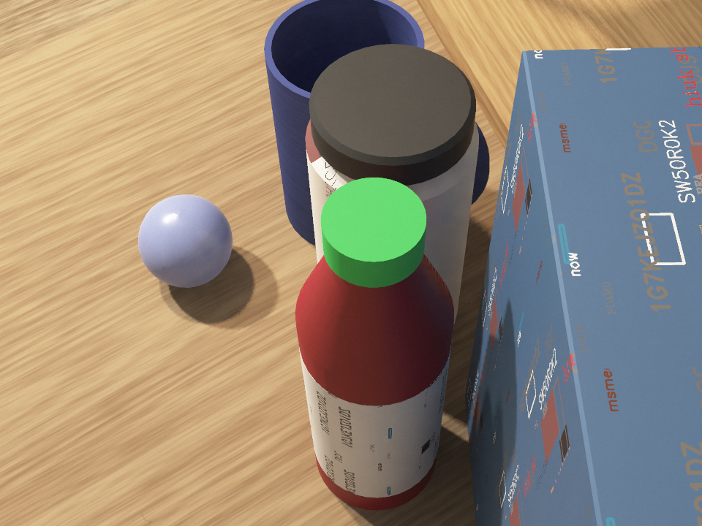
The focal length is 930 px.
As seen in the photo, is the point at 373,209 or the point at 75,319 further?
the point at 75,319

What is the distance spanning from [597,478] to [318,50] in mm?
296

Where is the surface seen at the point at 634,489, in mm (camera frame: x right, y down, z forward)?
(54, 43, 175)

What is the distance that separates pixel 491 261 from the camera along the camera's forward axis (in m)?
0.313

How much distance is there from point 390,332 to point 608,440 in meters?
0.105

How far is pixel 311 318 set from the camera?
29.0 cm

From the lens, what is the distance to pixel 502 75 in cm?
50.4

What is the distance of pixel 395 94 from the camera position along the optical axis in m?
0.323

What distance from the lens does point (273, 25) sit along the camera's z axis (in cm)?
39.8

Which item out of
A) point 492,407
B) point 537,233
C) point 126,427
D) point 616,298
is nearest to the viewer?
point 616,298

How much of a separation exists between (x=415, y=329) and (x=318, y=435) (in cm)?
8.7

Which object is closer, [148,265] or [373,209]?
[373,209]

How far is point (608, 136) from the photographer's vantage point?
22.6 cm

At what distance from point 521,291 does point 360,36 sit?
209mm

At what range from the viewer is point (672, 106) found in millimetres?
231

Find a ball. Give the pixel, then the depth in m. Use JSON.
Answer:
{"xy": [185, 241], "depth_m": 0.416}

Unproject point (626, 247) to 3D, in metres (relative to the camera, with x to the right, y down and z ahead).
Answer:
(0.062, -0.004, 0.207)

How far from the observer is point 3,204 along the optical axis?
48.2cm
